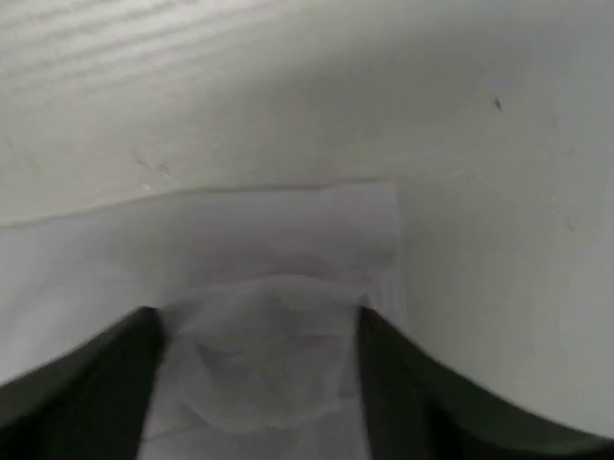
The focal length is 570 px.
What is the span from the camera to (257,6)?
0.466 feet

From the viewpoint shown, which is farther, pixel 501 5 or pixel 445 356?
pixel 445 356

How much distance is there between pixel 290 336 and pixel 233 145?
2.23 inches

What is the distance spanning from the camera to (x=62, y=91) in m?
0.145

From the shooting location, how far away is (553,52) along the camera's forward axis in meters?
0.150

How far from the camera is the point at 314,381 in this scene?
0.168 metres

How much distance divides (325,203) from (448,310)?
0.050 m

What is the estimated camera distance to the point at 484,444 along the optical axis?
6.5cm

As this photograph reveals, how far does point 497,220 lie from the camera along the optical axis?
0.163 metres

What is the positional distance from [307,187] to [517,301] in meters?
0.073

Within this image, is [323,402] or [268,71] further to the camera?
[323,402]

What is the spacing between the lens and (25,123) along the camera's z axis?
0.146 meters

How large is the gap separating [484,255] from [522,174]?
0.025 m

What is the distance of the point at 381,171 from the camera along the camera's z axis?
15.7 cm

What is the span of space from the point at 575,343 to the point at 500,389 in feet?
0.089

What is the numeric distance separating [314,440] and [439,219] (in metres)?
0.079

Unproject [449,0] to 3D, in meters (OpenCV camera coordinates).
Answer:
(0.035, -0.057, 0.145)

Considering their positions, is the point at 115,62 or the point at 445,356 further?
the point at 445,356

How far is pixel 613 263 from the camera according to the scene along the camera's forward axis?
0.170m

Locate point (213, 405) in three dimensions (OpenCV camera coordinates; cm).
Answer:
(-2.8, 5.3, 16.8)

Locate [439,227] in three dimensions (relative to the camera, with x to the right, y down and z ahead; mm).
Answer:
(37, 0, 163)
